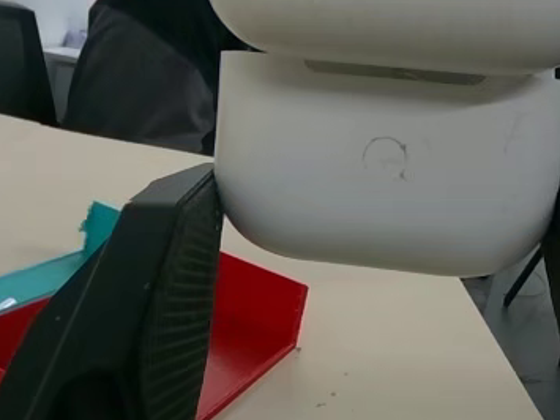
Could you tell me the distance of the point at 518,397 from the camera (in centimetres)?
34.6

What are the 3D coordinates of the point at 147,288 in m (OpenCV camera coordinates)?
(-0.014, 0.008, 0.068)

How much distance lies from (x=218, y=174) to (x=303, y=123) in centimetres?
1.6

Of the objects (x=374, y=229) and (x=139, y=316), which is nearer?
(x=139, y=316)

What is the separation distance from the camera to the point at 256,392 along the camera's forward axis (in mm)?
305

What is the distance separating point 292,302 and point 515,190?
265 mm

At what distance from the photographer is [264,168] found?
0.295 feet

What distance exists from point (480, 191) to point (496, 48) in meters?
0.02

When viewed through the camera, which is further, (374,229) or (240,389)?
(240,389)

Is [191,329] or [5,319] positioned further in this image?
[5,319]

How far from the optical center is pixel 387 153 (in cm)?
8.6

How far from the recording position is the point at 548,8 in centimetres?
6.8

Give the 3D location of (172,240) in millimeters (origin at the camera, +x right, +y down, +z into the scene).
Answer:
(-12, 3, 75)

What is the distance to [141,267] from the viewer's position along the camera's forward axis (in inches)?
2.77

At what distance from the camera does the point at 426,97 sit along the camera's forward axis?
8.3 cm

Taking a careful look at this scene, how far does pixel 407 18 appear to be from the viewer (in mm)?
72

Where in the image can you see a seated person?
(158,33)

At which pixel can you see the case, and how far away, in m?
(393,169), 0.086 m
